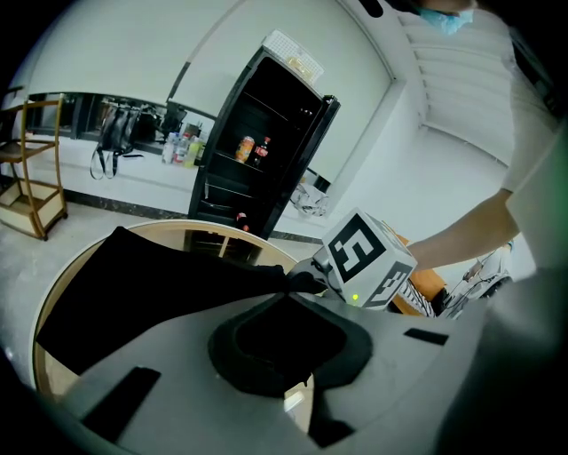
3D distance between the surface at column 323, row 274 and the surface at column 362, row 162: 165 centimeters
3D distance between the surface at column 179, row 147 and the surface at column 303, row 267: 104 centimeters
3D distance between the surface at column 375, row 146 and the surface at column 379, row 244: 180 centimeters
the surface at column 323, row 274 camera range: 17 centimeters
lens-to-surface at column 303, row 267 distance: 21 centimeters
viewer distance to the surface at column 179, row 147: 67 centimeters
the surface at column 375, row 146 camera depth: 126 centimeters
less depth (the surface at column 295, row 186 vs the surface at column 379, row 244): The surface at column 379, row 244
